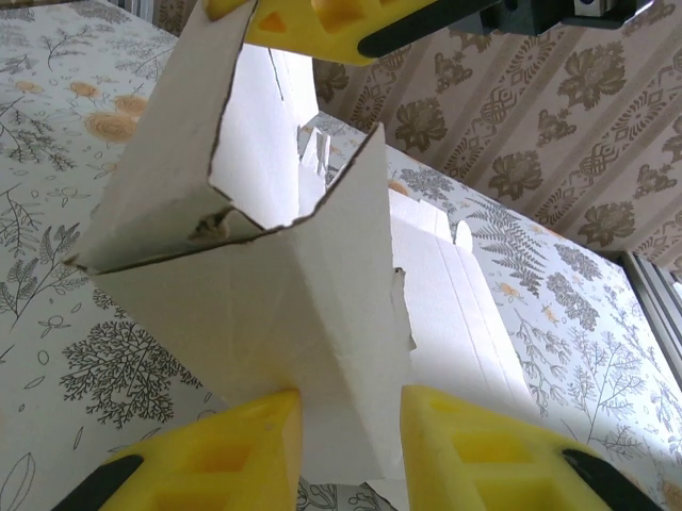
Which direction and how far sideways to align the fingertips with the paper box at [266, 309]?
1.4 centimetres to the left.
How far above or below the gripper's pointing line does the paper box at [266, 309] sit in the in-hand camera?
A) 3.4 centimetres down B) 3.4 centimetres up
B
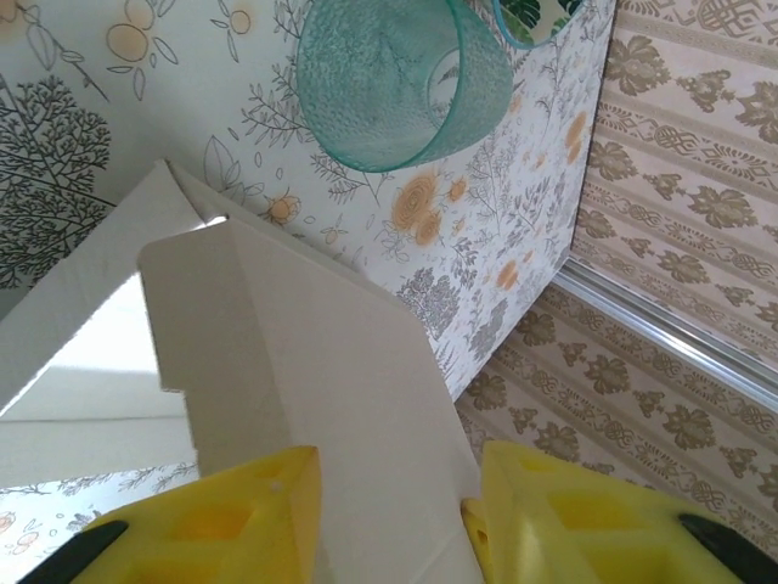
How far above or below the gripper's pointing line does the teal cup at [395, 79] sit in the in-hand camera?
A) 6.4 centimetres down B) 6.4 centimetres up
B
